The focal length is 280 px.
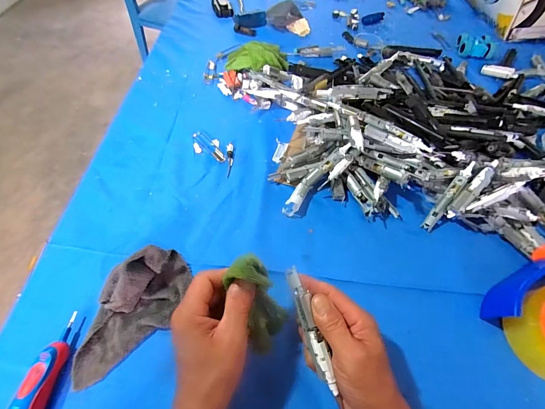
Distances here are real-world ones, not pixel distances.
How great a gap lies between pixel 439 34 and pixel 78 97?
1734 millimetres

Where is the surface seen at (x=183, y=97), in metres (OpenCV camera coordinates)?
(-0.188, -0.226, 0.586)

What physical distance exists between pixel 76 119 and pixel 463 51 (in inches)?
67.18

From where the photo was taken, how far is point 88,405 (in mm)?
290

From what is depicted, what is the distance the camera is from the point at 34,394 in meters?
0.27

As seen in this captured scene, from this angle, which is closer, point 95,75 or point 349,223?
point 349,223

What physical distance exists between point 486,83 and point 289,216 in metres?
0.59

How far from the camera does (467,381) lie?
0.31 metres

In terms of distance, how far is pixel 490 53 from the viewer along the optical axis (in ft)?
2.26

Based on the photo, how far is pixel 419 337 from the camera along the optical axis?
332mm

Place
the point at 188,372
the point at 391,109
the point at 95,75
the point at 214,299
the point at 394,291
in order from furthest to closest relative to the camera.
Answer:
the point at 95,75, the point at 391,109, the point at 394,291, the point at 214,299, the point at 188,372

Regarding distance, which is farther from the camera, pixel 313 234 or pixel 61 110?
pixel 61 110

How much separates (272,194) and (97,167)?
0.30 m

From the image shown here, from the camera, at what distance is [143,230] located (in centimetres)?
40.7

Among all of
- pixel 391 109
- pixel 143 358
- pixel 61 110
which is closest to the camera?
pixel 143 358

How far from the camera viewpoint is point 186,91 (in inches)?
23.60

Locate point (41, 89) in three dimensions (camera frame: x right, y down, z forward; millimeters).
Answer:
(-1257, -627, 1517)

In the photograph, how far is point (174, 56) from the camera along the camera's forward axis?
0.67 m

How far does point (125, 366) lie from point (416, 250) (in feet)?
1.31

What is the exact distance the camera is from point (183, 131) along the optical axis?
0.53 meters

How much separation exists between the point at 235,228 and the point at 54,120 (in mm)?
1530

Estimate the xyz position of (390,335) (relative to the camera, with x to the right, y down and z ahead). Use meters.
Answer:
(0.140, 0.157, 0.333)
